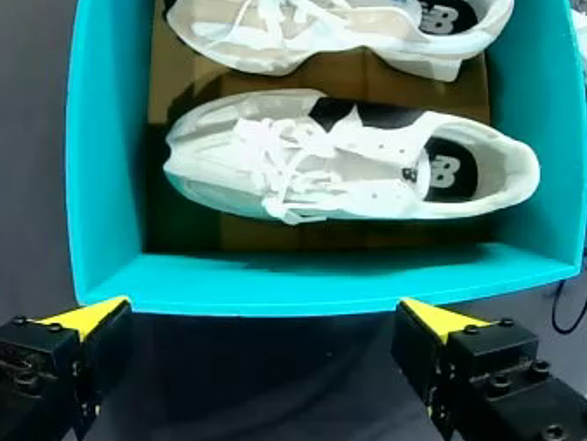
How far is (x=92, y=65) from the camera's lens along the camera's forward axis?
192 mm

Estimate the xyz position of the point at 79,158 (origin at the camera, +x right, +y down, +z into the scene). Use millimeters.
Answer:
(-126, -33, 187)

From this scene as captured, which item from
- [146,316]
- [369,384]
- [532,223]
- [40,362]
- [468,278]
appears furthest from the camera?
[369,384]

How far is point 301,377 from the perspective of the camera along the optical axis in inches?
14.59

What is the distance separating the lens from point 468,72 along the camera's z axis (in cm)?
33.4

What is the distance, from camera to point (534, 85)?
0.27 meters

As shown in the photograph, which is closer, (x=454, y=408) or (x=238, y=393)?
(x=454, y=408)

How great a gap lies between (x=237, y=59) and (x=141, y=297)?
0.668ft

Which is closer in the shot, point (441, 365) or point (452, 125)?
point (441, 365)

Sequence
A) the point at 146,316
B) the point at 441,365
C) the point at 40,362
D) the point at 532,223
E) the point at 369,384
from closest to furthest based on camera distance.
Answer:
1. the point at 40,362
2. the point at 441,365
3. the point at 532,223
4. the point at 146,316
5. the point at 369,384

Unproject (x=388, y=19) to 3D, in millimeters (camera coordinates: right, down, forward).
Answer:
(66, -132, 213)

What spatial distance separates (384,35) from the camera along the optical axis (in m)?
0.23

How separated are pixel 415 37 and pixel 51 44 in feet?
1.18

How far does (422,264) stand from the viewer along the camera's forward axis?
285 mm

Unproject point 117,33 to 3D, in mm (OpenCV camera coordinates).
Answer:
(-129, -135, 220)

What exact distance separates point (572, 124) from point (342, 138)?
0.646 feet

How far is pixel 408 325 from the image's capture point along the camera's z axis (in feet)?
0.35

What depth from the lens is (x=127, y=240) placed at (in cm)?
27.2

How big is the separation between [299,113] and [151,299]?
166 mm

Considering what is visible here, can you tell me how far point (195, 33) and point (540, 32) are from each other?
30.4cm

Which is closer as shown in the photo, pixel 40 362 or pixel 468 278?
pixel 40 362

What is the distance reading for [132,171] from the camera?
0.28 m

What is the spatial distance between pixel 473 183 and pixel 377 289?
0.15 meters
